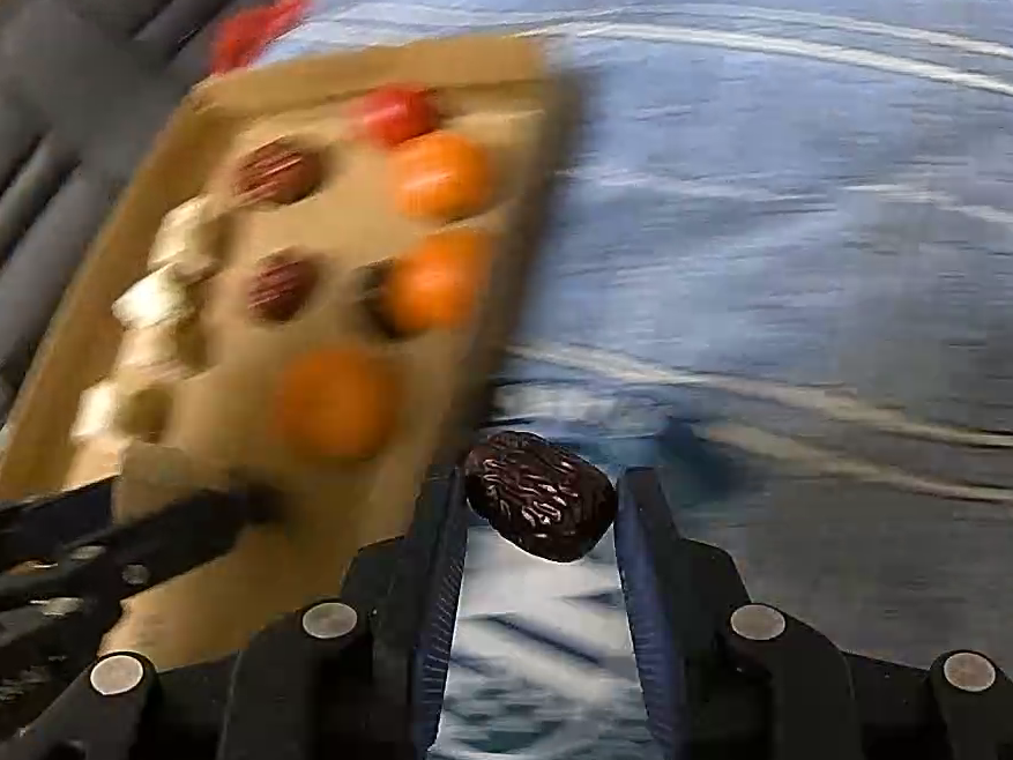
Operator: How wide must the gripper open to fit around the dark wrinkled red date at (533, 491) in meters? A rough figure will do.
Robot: 0.02 m.
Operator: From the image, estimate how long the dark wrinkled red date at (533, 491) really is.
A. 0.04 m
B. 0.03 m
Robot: B. 0.03 m
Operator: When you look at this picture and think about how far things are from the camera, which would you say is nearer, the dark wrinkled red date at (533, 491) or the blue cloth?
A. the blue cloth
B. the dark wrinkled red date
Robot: B. the dark wrinkled red date
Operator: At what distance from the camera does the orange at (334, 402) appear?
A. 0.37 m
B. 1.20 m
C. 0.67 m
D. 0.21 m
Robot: D. 0.21 m
